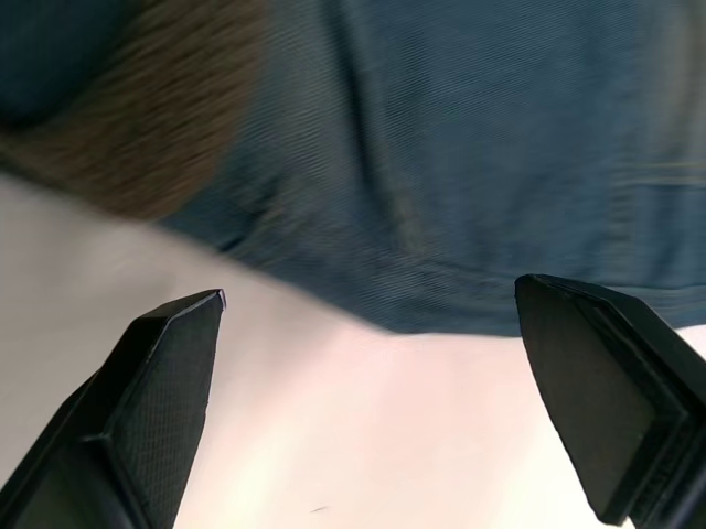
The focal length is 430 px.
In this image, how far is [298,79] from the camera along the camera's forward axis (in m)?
0.13

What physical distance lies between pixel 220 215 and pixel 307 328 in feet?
0.16

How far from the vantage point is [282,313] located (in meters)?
0.14

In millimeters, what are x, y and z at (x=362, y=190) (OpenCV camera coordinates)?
(4, -24, 144)

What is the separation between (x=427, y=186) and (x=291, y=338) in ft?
0.23

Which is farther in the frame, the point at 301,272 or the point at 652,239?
the point at 652,239

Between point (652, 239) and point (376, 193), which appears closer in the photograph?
point (376, 193)

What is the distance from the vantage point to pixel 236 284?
5.19 inches

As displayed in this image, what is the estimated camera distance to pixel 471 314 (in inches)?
6.86

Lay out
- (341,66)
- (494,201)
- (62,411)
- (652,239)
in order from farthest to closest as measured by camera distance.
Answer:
(652,239) → (494,201) → (341,66) → (62,411)

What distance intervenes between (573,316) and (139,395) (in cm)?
7.2

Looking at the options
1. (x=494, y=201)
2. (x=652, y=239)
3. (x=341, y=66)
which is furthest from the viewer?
(x=652, y=239)

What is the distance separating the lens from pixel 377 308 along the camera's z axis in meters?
0.16

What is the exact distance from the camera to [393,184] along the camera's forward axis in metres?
0.15

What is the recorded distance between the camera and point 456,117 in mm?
154

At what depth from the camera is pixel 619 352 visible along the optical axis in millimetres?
64

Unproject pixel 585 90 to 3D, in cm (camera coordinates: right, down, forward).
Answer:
(10.0, -7.3, 18.2)

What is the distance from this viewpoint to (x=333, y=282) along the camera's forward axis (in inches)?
5.87

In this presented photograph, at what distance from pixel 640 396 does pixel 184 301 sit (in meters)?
0.08

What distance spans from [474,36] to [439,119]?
0.112ft

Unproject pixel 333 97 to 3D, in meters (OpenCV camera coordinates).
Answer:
(-0.005, -0.053, 0.138)

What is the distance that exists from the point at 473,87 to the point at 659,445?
0.13 m

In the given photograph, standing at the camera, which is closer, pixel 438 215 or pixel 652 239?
pixel 438 215
